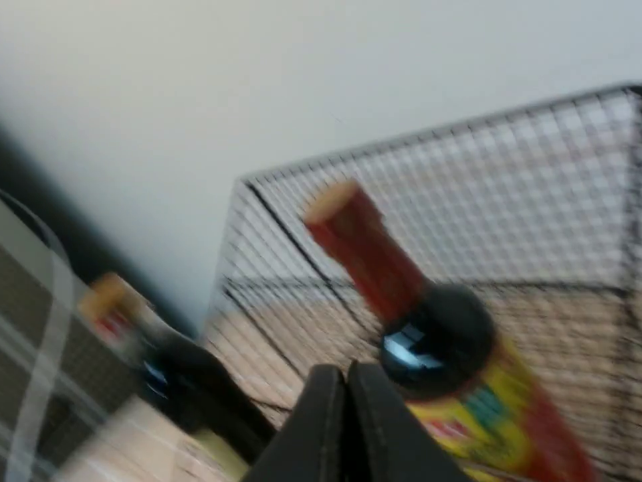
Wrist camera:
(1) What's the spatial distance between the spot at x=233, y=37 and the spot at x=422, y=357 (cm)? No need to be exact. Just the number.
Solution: 41
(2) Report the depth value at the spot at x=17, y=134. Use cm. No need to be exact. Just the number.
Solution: 98
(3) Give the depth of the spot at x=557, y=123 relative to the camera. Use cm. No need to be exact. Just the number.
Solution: 46
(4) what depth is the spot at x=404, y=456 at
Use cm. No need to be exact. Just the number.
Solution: 8
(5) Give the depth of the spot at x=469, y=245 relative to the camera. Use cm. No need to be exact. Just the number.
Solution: 60
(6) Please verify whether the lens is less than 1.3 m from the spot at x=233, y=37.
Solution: Yes
